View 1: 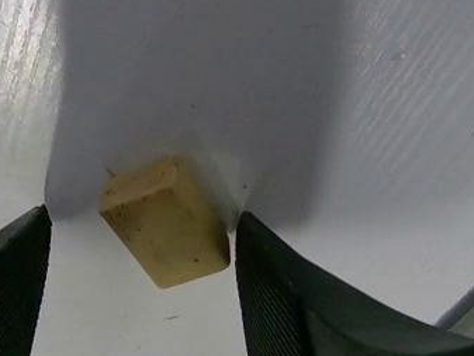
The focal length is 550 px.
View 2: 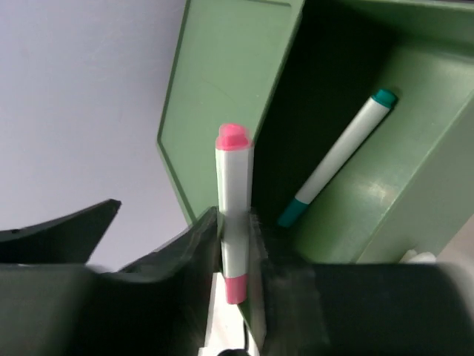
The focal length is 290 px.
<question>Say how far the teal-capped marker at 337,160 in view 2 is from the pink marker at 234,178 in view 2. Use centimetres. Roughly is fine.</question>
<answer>Straight line: 9 cm.</answer>
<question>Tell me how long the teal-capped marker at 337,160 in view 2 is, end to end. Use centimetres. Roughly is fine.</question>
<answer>around 12 cm</answer>
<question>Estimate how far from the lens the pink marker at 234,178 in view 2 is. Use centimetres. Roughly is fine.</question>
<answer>Roughly 12 cm from the viewpoint.</answer>
